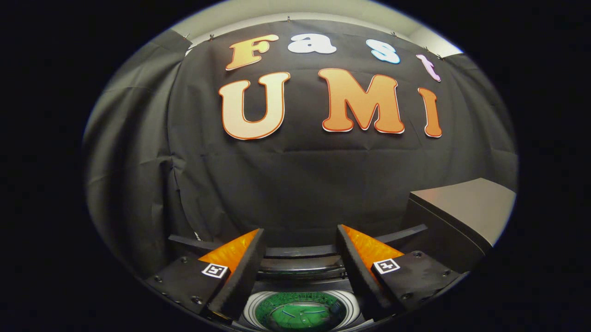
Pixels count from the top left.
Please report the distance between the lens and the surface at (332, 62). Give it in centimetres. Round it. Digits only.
48
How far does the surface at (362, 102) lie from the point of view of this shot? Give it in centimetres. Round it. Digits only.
51
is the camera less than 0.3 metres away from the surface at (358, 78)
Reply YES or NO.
NO
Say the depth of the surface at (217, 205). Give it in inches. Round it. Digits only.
25
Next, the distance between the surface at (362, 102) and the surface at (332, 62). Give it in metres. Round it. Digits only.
0.26
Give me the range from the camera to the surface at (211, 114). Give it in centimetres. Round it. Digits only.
56
